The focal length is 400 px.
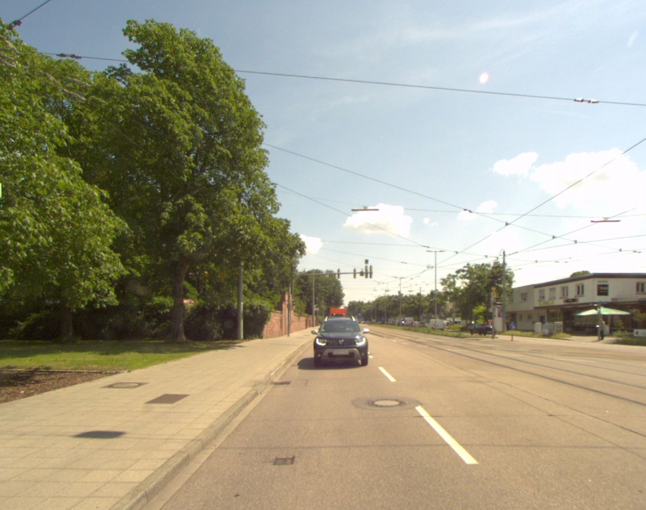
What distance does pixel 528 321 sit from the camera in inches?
2460

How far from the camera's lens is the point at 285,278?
79987 mm

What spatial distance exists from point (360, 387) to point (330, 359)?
111 inches

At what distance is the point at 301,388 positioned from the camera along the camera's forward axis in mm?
9501

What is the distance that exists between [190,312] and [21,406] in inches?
734

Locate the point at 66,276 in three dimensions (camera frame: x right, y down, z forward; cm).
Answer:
(-580, 56, 944)

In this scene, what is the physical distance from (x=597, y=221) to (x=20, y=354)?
29620 millimetres

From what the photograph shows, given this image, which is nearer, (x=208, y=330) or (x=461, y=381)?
(x=461, y=381)

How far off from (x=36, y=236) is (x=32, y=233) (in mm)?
86

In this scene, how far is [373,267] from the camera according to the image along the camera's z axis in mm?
35096

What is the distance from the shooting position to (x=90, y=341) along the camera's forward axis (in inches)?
951

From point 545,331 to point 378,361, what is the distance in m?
34.9

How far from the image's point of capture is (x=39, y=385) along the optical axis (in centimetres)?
953

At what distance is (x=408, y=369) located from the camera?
13.2 m

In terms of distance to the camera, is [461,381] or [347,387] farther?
[461,381]

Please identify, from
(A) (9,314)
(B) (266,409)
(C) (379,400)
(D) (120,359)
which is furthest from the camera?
(D) (120,359)

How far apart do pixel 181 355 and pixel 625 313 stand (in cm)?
4742

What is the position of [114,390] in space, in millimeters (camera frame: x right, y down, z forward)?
(-4643, 3018, 8736)

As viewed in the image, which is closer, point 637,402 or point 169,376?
point 637,402

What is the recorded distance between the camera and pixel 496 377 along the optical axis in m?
11.2

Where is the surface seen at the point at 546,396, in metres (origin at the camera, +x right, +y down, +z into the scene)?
(4.94, 3.09, 8.24)

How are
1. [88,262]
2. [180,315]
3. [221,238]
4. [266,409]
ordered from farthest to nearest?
1. [180,315]
2. [221,238]
3. [88,262]
4. [266,409]

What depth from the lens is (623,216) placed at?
2366 cm
